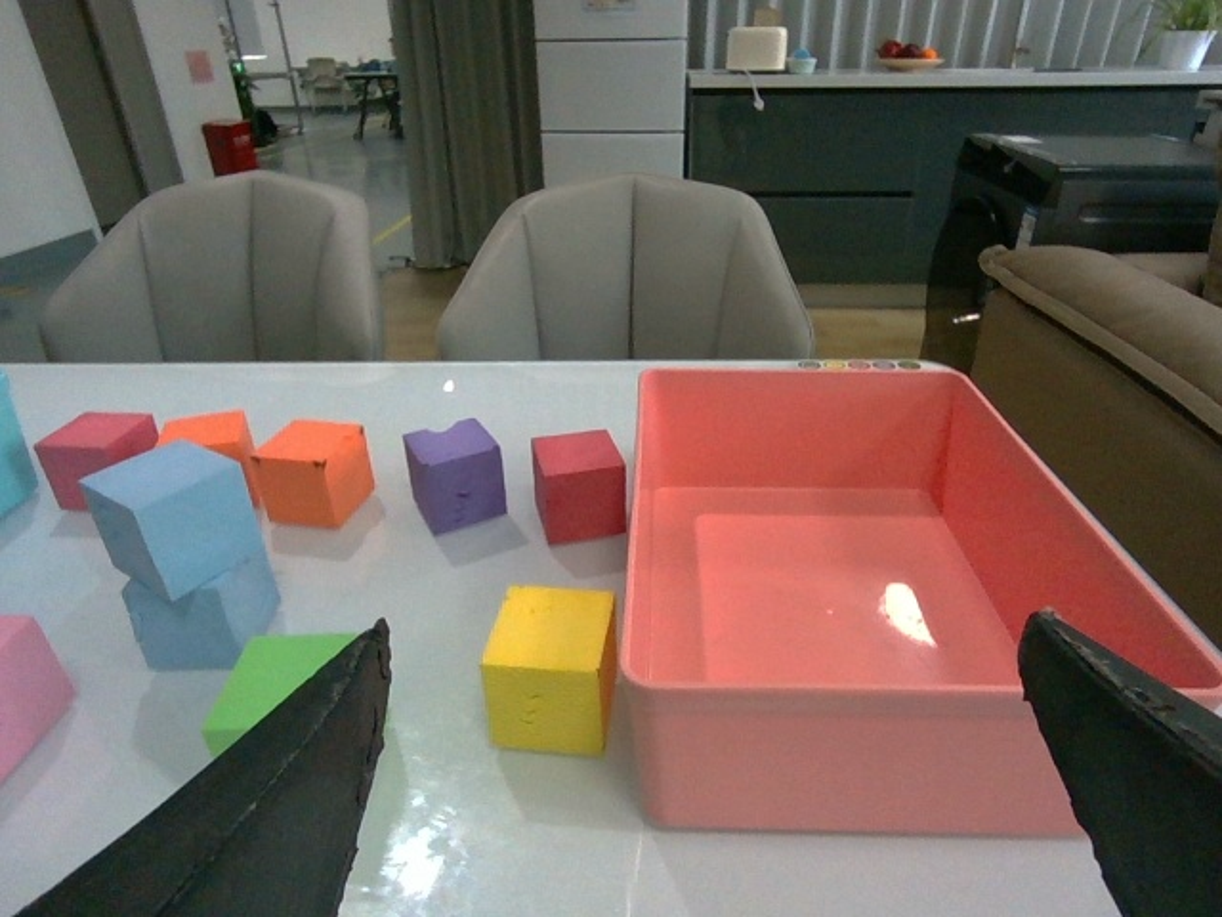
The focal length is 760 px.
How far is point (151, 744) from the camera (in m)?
0.417
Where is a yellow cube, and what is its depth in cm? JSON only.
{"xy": [550, 671], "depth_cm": 37.1}
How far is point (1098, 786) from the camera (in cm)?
8.4
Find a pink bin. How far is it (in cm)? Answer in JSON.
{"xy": [841, 772], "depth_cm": 33.3}
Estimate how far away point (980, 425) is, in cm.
52.3
